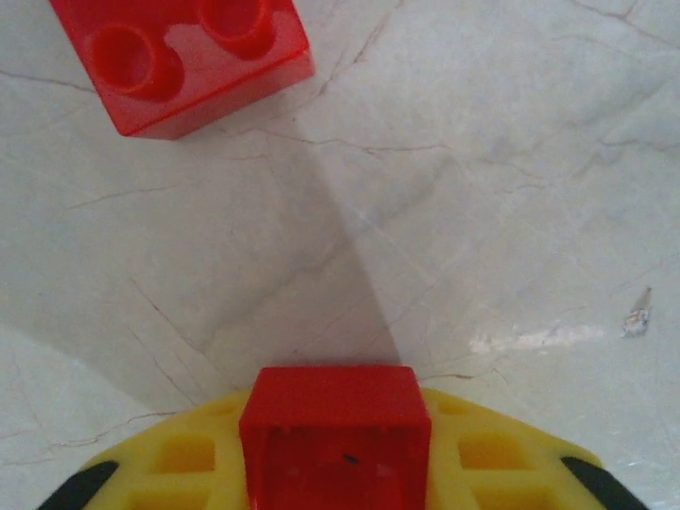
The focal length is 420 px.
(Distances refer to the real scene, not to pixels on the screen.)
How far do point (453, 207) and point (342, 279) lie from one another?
27 millimetres

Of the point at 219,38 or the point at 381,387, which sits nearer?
the point at 219,38

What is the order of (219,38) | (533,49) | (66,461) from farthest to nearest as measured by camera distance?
(66,461)
(533,49)
(219,38)

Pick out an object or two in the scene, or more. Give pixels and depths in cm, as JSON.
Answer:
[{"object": "red lego", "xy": [335, 430], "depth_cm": 6.9}]

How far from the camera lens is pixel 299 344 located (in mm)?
91

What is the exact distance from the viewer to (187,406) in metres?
0.094

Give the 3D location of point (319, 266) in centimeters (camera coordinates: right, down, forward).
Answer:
(-0.3, 0.2, 8.6)

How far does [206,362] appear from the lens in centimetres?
9.2

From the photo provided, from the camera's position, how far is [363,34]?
7.6 cm

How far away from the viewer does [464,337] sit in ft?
0.295

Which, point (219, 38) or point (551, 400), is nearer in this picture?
point (219, 38)

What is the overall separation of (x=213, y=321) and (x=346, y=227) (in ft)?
0.115

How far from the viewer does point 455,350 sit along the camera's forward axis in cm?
9.1

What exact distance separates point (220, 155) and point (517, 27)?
0.060 meters

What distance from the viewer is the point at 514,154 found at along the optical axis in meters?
0.081

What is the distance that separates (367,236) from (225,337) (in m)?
0.037

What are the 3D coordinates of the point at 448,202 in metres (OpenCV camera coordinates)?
(0.023, -0.011, 0.083)

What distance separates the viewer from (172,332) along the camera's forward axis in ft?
0.295
